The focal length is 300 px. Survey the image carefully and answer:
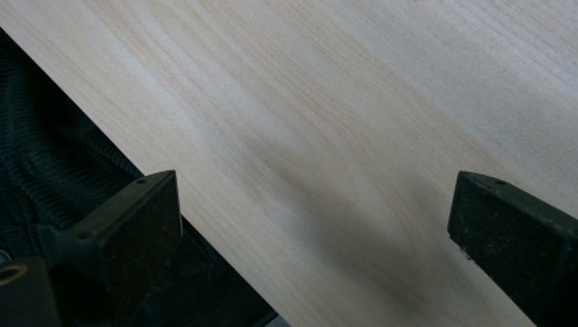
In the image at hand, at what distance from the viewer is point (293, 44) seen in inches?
4.80

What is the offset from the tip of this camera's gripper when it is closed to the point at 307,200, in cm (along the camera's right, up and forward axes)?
(-0.1, -1.0, 1.6)

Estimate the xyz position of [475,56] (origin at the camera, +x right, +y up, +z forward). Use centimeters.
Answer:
(6.8, 3.9, 10.7)

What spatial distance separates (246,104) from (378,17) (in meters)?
0.063

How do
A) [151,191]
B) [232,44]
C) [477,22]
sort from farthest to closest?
[232,44], [477,22], [151,191]

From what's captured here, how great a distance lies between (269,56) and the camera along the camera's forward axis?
4.93 inches

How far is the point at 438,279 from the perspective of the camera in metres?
0.119

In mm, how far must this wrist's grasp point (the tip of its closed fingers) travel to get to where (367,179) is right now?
25

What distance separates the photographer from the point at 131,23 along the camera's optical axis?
13.9cm

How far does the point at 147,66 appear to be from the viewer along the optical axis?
140 mm

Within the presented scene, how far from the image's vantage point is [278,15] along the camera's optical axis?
0.401ft

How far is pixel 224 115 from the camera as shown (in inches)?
5.24

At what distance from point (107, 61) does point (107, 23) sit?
1.8 centimetres

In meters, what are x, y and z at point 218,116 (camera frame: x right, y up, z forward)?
(-0.031, 0.021, 0.134)

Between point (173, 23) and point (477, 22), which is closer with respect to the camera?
point (477, 22)

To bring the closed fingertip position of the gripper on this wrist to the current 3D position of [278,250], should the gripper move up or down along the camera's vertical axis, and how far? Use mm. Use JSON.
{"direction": "down", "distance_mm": 33}

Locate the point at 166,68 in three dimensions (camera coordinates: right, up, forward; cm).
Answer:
(-5.6, 4.4, 13.7)

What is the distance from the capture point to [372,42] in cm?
11.5

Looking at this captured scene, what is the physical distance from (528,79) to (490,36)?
0.020 meters

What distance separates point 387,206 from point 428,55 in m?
0.060

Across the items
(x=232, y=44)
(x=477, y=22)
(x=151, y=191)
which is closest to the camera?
(x=151, y=191)

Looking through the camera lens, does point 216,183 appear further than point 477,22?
Yes

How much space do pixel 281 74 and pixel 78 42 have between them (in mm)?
107

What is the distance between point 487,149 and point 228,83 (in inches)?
4.21

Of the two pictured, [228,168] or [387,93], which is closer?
[387,93]

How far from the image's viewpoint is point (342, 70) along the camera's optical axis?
11.9 cm

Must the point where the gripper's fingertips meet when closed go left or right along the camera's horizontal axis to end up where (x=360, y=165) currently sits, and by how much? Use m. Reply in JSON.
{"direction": "right", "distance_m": 0.021}
